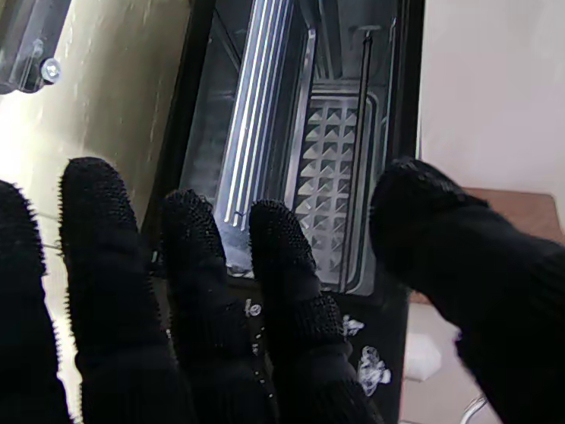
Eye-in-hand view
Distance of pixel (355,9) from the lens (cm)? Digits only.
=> 32.5
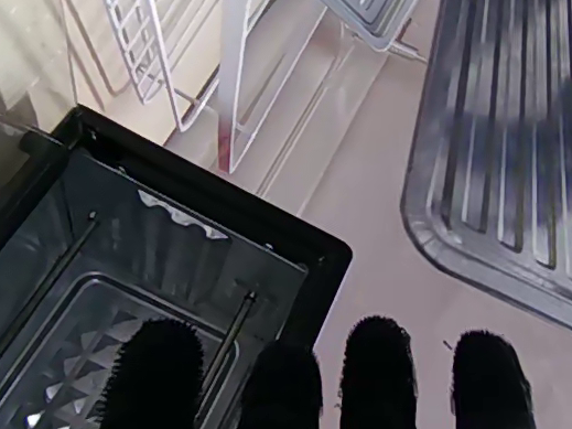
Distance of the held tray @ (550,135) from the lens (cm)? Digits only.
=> 20.2
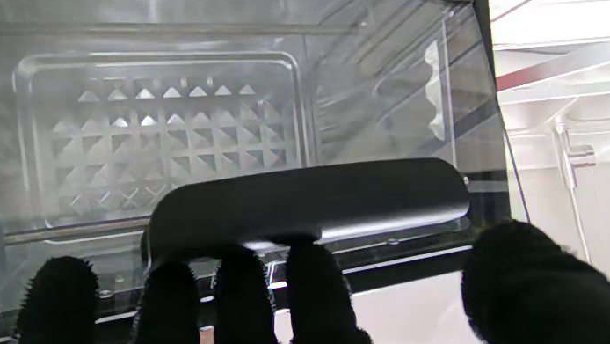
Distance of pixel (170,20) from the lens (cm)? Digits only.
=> 20.5
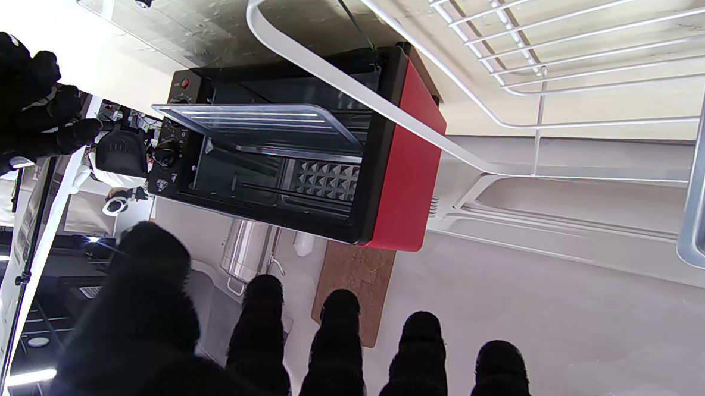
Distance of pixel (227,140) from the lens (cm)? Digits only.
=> 42.3
